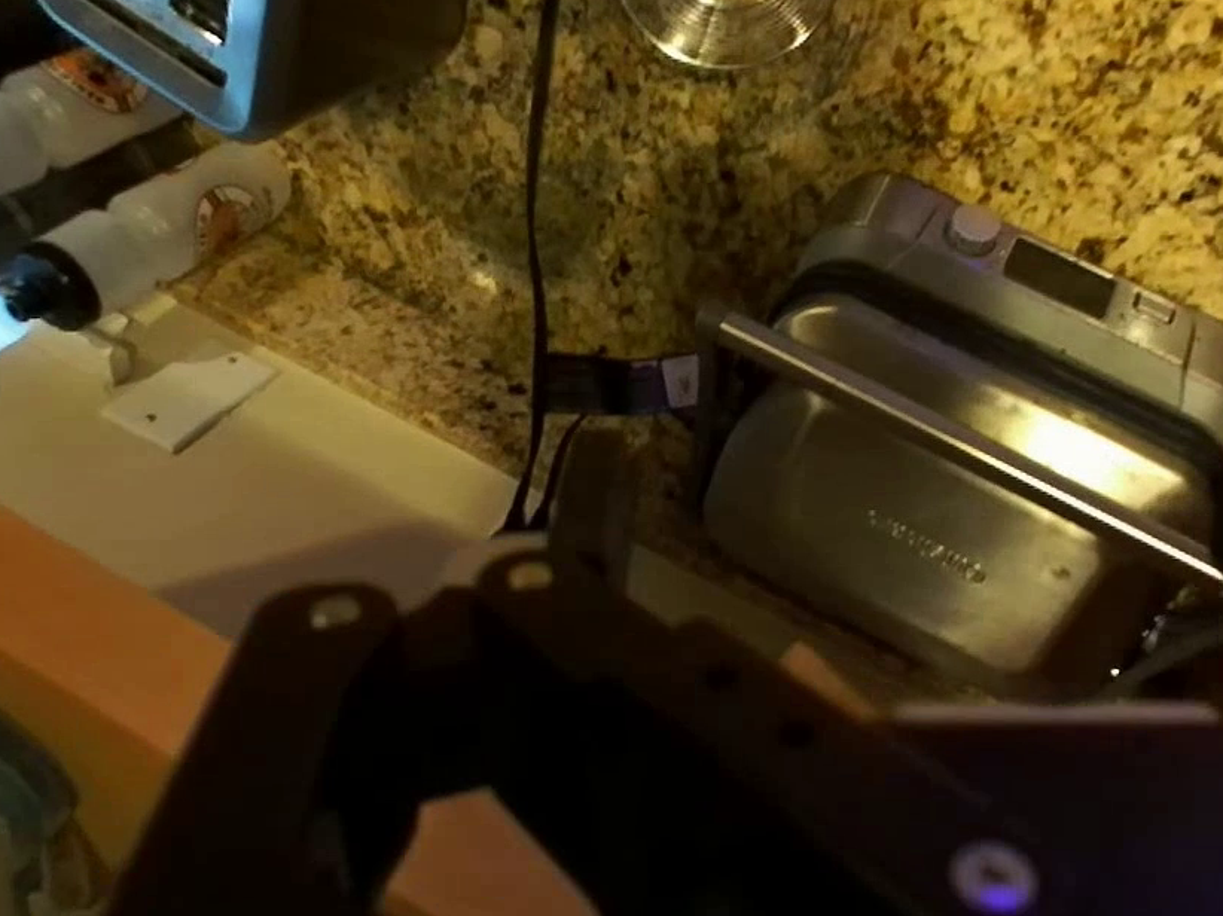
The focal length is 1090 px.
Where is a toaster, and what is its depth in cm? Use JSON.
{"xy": [960, 464], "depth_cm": 58.0}
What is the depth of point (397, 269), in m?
0.956
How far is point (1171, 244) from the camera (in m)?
0.664
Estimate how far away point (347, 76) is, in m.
0.680
